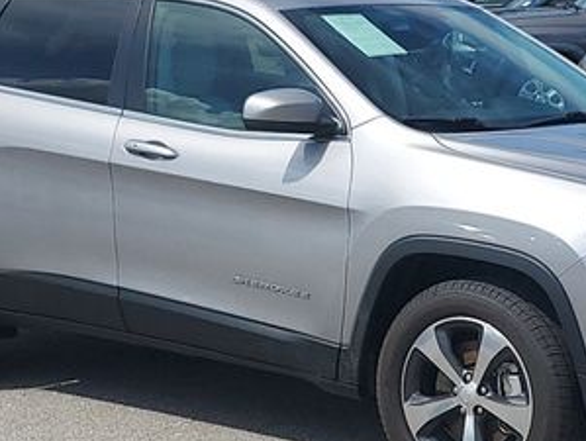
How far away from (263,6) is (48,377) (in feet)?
6.82

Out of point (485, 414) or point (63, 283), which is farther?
point (63, 283)

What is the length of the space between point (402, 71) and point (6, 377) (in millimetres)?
2363

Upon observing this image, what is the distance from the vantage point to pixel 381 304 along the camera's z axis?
5338 millimetres

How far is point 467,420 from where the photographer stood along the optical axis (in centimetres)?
509

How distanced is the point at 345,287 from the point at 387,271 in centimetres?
19

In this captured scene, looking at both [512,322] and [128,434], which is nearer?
[512,322]

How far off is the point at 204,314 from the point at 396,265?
2.78ft

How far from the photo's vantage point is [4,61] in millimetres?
6461

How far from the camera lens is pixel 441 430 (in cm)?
522

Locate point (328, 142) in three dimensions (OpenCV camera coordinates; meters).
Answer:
(0.12, -0.27, 5.42)

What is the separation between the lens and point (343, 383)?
5.43 metres

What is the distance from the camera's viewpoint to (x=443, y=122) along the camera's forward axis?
5503mm

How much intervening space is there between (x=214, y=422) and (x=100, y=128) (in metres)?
1.24

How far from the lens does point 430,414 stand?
5169 mm

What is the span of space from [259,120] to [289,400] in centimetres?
159

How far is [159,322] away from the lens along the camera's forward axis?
5857mm

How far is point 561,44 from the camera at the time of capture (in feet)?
49.3

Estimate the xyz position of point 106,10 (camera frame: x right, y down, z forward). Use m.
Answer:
(-0.74, -0.84, 6.20)

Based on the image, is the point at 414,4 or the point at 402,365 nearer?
the point at 402,365

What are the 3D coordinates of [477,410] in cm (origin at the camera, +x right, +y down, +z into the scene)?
(60, 62, 507)
